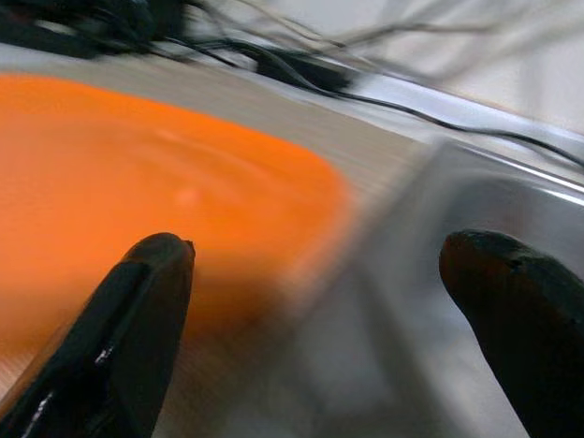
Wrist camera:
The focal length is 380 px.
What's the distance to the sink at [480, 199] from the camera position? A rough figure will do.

36 centimetres

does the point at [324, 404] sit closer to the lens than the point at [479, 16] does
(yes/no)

yes

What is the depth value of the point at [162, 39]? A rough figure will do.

48 centimetres

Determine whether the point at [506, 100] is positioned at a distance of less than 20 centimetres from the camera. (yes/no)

no

